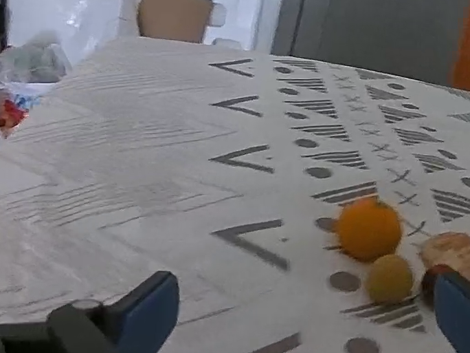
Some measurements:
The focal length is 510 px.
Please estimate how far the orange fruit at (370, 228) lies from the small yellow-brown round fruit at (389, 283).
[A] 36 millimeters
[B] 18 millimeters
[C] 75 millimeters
A
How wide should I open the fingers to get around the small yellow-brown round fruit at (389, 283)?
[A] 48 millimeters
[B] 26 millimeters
B
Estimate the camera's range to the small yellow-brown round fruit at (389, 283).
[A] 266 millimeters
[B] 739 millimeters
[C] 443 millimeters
A
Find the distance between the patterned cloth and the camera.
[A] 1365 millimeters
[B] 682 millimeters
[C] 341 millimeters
C
